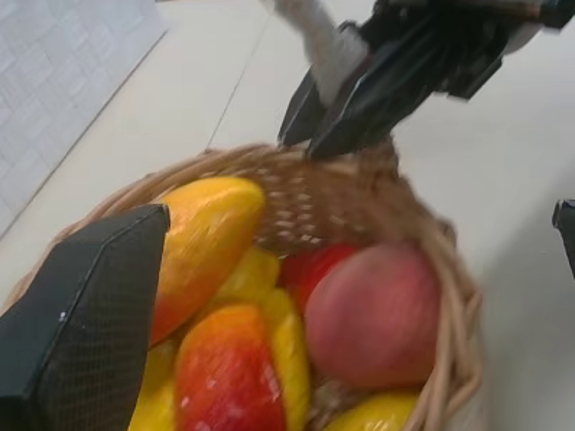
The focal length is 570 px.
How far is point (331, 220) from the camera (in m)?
0.296
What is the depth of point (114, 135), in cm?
53.7
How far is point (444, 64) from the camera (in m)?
0.206
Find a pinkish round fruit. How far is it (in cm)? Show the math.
Pixel: (372, 316)
Endpoints: (372, 246), (372, 389)
Size in pixels = 389 - 246 = 143 px
Physical size: about 6.0 cm
Depth = focal length * physical size / size in pixels = 570 * 6.0 / 143 = 23.9 cm
